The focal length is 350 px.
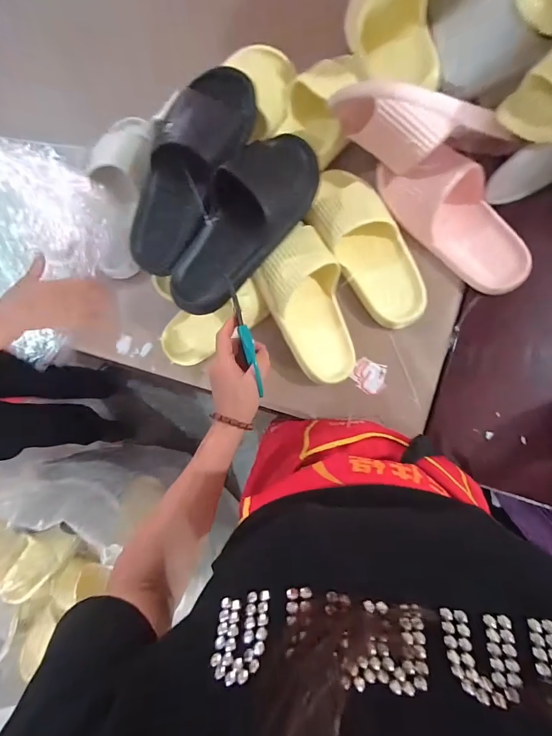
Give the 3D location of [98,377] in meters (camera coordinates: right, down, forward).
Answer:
(-0.634, 0.033, 1.262)

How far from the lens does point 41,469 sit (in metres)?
0.794

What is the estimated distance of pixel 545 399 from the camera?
487 millimetres

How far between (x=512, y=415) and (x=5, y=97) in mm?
1175

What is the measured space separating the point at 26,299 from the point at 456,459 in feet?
2.265

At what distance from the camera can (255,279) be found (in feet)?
1.681

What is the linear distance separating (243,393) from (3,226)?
0.563 m

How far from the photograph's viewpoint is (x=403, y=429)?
522 mm

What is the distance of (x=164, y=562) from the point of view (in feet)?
1.103

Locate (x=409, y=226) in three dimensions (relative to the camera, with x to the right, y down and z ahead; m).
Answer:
(0.196, -0.208, 0.521)

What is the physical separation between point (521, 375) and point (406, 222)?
0.899 ft

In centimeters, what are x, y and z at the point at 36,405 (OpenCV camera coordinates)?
(-74.4, 11.6, 110.0)

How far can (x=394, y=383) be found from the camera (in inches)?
20.87

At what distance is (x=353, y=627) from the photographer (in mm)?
160

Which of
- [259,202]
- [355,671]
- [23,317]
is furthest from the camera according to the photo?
[23,317]

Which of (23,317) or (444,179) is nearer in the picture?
(444,179)

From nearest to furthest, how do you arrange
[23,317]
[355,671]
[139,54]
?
[355,671] → [23,317] → [139,54]

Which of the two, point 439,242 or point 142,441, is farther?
point 142,441

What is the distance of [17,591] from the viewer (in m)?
0.807

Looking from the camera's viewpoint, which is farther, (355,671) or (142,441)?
(142,441)

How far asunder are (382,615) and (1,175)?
807 millimetres

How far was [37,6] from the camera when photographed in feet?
2.569
